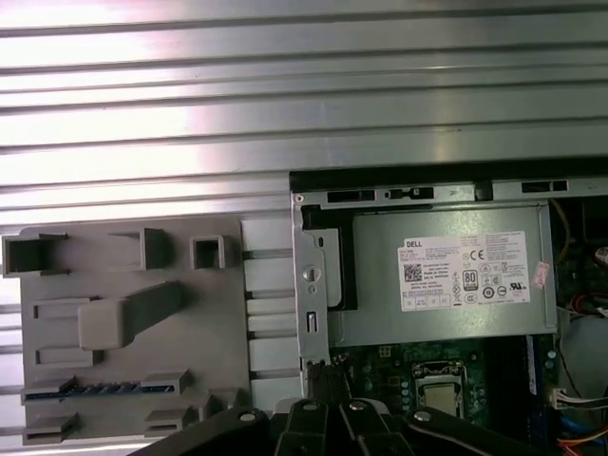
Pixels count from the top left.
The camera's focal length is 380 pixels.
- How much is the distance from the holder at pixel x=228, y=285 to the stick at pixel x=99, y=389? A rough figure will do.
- Roughly 155 millimetres.
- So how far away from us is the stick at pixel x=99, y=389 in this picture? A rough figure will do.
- Roughly 354 millimetres.
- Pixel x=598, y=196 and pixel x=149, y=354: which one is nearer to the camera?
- The closer one is pixel x=598, y=196.
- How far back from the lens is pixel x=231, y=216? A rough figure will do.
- Its depth is about 375 millimetres.
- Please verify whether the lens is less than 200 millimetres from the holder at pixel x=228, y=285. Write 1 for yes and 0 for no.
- 0
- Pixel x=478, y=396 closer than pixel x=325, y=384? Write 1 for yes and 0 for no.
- 0
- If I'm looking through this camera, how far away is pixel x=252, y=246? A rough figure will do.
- Estimated at 376 millimetres.
